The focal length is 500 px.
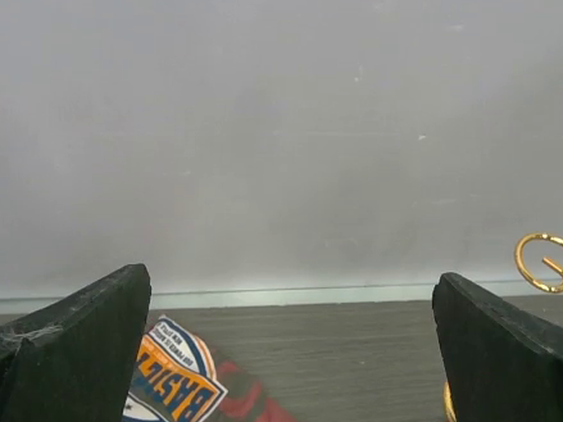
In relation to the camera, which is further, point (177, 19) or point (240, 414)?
point (240, 414)

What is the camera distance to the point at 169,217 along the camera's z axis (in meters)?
0.466

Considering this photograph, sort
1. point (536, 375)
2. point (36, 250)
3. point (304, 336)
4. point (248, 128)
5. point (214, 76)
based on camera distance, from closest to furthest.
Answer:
1. point (536, 375)
2. point (214, 76)
3. point (248, 128)
4. point (36, 250)
5. point (304, 336)

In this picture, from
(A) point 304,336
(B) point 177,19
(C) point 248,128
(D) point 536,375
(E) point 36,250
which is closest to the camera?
(D) point 536,375

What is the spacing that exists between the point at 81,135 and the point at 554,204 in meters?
0.451

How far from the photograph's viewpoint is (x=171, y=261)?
0.523 metres

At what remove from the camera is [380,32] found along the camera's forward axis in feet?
1.089

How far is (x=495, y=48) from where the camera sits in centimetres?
34.9

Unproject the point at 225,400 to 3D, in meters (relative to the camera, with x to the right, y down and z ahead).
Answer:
(-0.053, 0.180, 0.474)

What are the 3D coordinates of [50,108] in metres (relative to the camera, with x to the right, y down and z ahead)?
(-0.162, -0.072, 0.357)

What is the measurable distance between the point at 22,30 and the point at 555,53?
1.176ft

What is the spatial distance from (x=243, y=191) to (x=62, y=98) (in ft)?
0.534

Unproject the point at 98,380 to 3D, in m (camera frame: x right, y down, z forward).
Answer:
(-0.041, 0.038, 0.112)

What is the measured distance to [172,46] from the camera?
1.073ft

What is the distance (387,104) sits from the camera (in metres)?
0.382

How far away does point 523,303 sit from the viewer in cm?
59.6

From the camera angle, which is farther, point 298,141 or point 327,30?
point 298,141

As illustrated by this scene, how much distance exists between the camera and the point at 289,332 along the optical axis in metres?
0.544

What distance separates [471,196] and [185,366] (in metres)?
0.325

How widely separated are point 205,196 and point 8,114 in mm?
164

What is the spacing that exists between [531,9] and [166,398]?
439 mm

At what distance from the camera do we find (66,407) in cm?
9.6

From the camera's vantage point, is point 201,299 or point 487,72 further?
point 201,299
